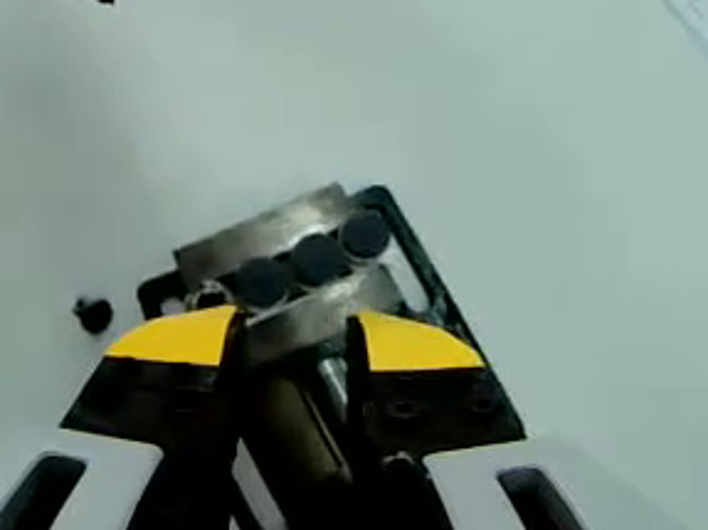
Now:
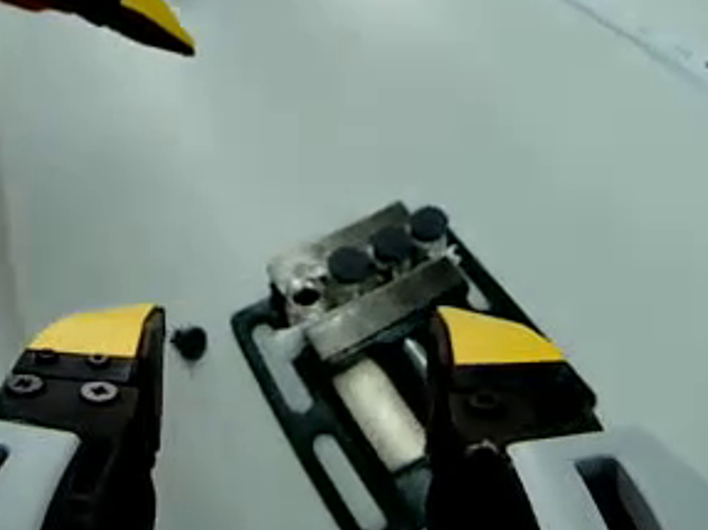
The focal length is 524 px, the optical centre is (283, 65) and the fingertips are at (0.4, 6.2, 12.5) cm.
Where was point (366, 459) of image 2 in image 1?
[274, 466]
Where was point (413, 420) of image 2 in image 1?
[327, 445]
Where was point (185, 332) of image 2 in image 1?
[89, 304]
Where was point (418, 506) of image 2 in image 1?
[330, 515]
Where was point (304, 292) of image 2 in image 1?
[214, 295]
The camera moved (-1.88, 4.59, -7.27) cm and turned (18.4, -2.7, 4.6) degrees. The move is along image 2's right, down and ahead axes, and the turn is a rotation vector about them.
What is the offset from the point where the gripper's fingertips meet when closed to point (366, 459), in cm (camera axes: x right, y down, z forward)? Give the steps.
Match in image 1: (274, 466)
Lens distortion: too large to triangulate
Estimated depth ≈ 18.5 cm
Right of the camera ≈ 3.7 cm
Down from the camera ≈ 17.7 cm
From the fingertips = (right, down, depth) - fingertips = (3.7, 17.7, 18.5) - (0.4, 6.2, 12.5) = (3.3, 11.5, 6.0) cm
Between the fingers? no
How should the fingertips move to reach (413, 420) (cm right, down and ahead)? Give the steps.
Match in image 1: (327, 445)
Lens distortion: too large to triangulate
Estimated depth ≈ 18.7 cm
Right of the camera ≈ 5.7 cm
Down from the camera ≈ 15.6 cm
From the fingertips = (right, down, depth) - fingertips = (5.7, 15.6, 18.7) - (0.4, 6.2, 12.5) = (5.3, 9.4, 6.2) cm
Between the fingers? no
